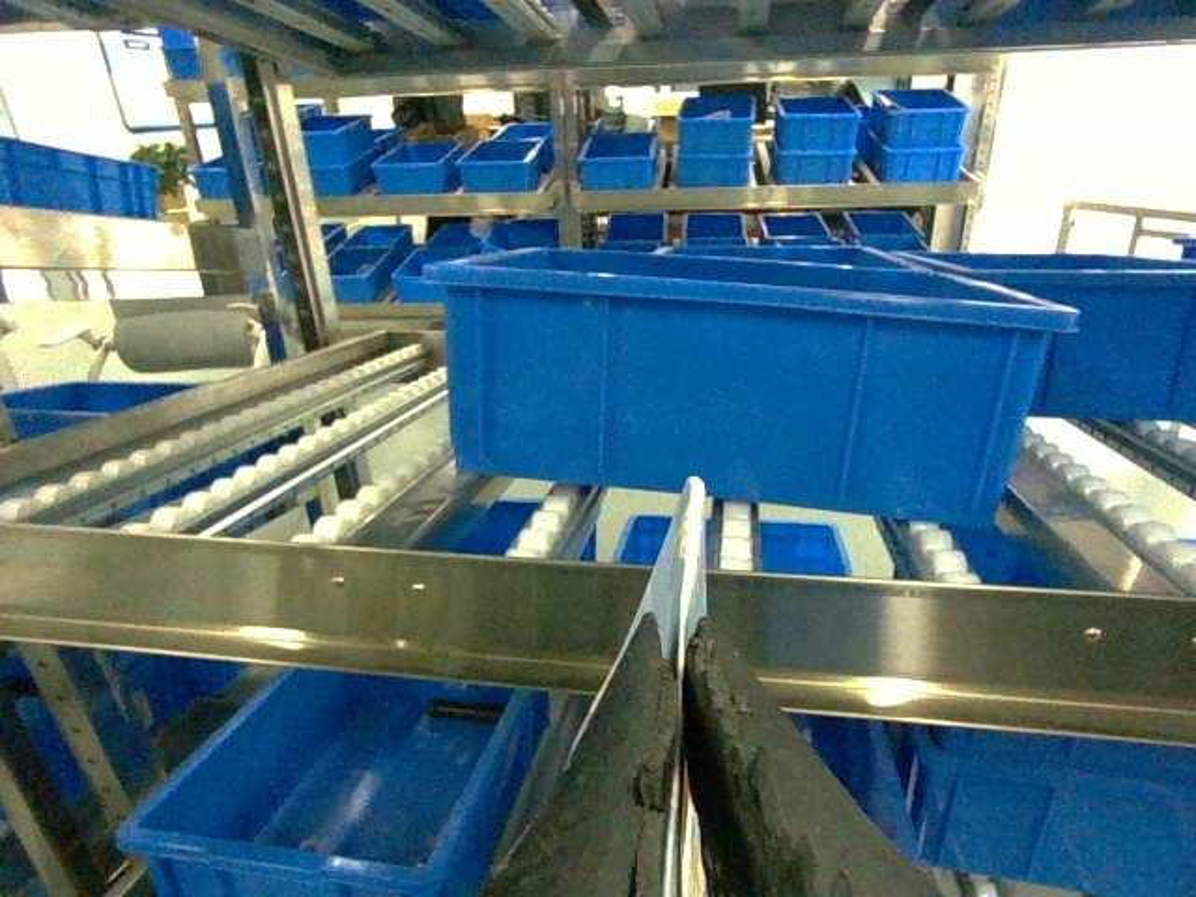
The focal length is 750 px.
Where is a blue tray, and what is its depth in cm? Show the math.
Pixel: (815, 355)
Opposite edges: (449, 346), (1029, 407)
Size in the image = √((1029 - 449)² + (407 - 346)²) = 583 px
Physical size ≈ 44.4 cm
Depth = focal length × physical size / size in the image = 750 × 44.4 / 583 = 57.1 cm
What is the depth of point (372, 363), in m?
1.29
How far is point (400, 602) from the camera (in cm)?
51.5
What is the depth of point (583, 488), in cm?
67.5
